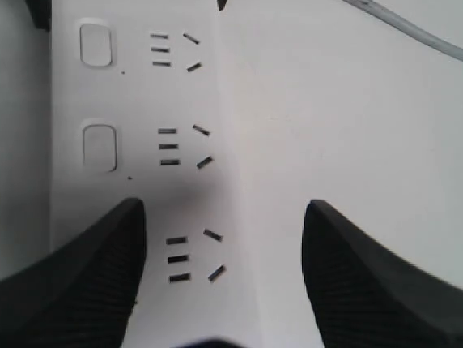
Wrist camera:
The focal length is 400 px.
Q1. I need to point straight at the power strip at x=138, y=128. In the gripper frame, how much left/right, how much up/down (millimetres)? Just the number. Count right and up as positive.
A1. -33, 23

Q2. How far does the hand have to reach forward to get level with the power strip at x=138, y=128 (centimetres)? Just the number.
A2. 4.6

